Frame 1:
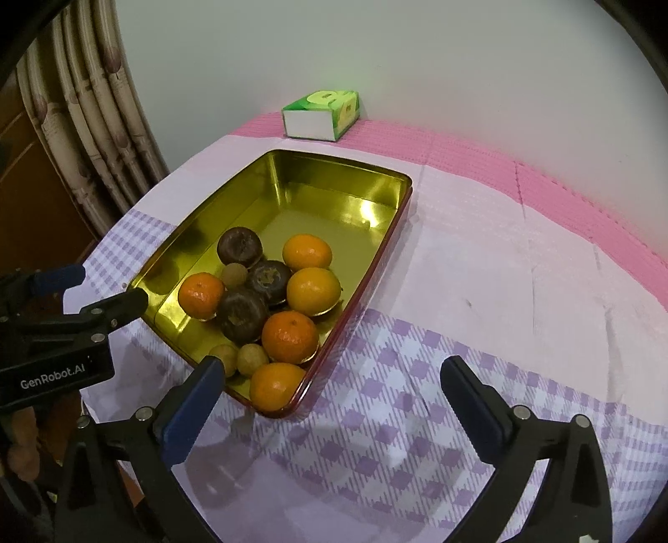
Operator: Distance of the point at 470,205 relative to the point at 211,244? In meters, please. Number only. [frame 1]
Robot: 0.305
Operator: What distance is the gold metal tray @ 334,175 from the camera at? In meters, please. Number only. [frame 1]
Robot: 0.270
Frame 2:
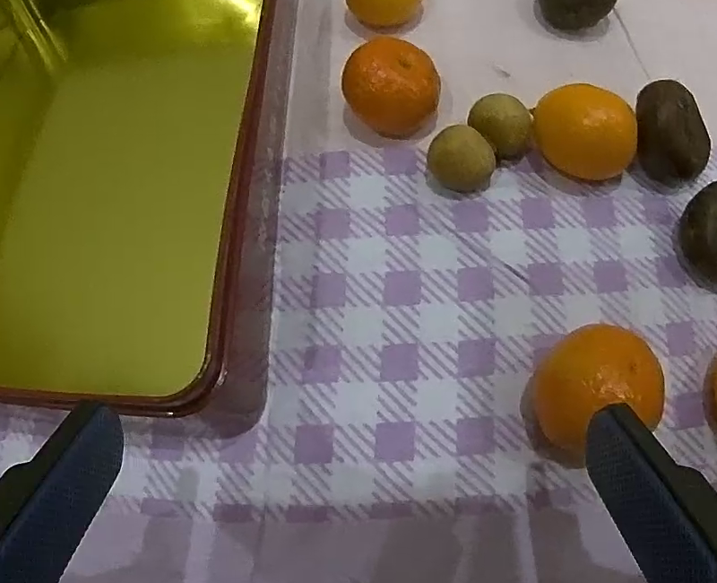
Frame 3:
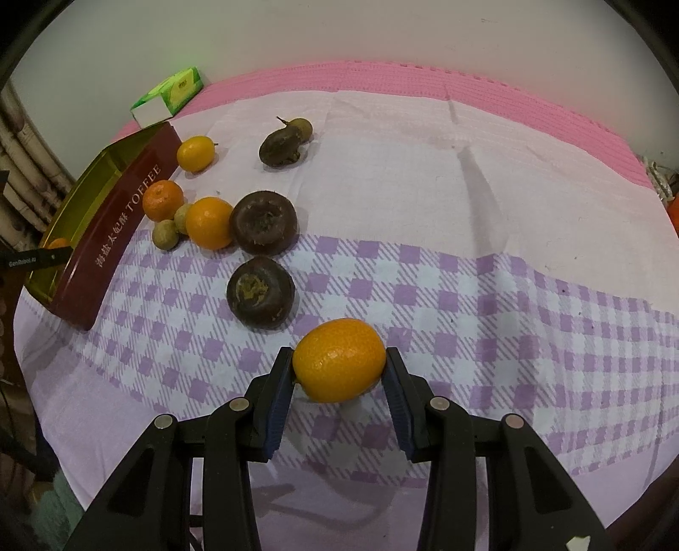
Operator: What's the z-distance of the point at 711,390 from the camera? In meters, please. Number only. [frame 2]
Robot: 0.165
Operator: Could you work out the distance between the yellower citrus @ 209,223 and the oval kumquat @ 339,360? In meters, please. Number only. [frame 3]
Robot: 0.115
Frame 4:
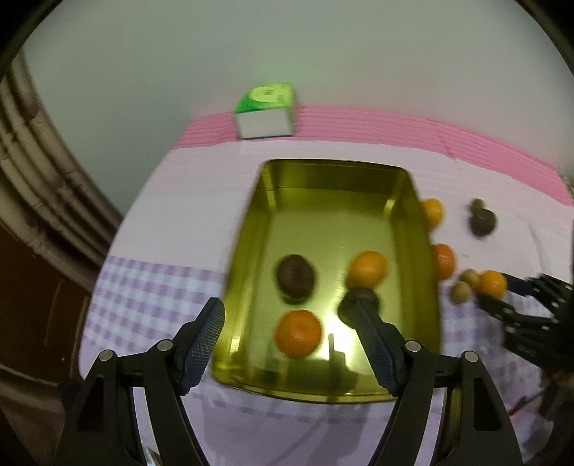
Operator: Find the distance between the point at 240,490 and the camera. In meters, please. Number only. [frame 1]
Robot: 0.126
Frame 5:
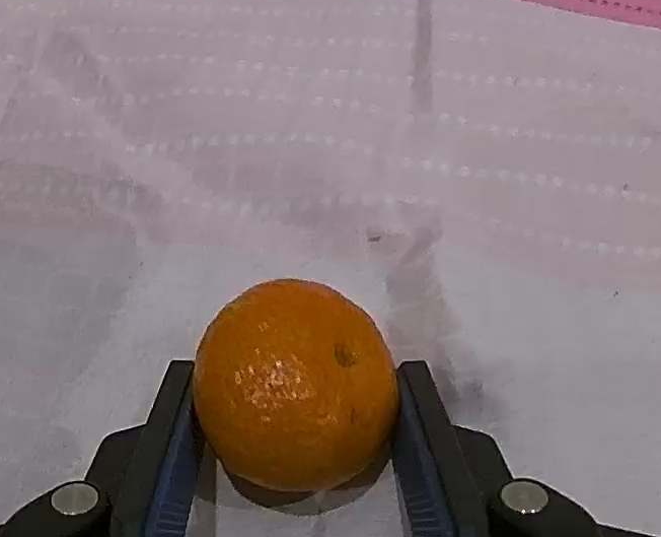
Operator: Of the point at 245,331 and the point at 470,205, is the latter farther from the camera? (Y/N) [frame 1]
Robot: Y
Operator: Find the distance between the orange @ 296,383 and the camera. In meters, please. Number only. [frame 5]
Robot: 0.100
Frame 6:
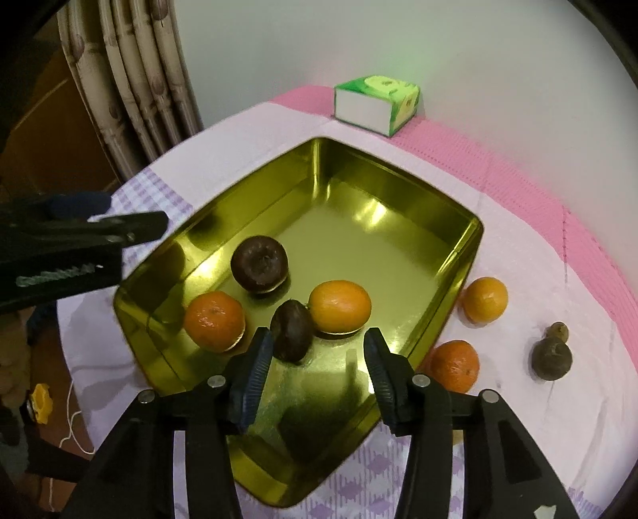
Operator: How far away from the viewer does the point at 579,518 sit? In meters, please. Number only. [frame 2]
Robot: 0.155
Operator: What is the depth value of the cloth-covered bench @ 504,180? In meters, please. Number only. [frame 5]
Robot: 0.164
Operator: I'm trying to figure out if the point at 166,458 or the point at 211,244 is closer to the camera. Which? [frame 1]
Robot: point at 166,458
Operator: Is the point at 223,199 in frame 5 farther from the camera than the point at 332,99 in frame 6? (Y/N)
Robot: N
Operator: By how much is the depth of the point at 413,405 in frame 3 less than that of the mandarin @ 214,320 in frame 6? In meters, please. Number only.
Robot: 0.081
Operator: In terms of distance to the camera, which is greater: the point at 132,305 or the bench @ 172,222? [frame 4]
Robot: bench @ 172,222
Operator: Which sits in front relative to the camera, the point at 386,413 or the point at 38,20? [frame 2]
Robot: point at 386,413
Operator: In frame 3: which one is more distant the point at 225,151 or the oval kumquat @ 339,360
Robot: point at 225,151
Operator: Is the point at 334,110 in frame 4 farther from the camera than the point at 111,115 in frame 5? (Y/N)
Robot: Y
